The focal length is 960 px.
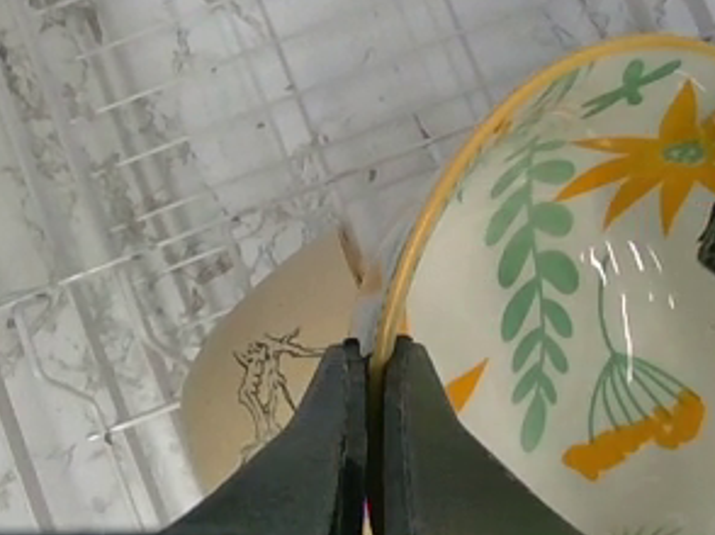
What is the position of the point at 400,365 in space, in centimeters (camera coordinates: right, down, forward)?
(0.6, 1.3, 12.8)

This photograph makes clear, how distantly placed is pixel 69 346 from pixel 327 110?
6.75 inches

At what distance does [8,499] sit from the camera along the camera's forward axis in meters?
0.47

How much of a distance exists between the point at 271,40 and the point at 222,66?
0.090 feet

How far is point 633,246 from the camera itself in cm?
20.1

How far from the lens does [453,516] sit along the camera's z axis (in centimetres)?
8.1

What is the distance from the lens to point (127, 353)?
1.546ft

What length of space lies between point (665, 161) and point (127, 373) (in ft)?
1.11

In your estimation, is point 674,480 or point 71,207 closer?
point 674,480

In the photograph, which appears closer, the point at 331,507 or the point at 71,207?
the point at 331,507

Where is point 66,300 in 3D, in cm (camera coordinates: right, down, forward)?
(-14.3, 1.6, 47.4)

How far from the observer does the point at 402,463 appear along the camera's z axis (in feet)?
0.31

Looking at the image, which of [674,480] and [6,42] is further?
[6,42]

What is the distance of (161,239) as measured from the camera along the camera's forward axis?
471mm

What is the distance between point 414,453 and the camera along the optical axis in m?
0.10

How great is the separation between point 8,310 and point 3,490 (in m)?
0.09

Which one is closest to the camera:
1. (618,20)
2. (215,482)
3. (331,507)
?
(331,507)

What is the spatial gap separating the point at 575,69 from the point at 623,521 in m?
0.10

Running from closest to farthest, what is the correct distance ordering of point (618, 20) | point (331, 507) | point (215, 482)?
1. point (331, 507)
2. point (215, 482)
3. point (618, 20)

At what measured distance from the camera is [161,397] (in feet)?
1.54

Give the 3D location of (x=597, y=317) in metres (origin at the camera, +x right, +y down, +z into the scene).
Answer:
(0.052, 0.011, 0.206)

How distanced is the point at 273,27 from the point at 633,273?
1.014 ft

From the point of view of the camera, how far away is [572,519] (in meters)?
0.20
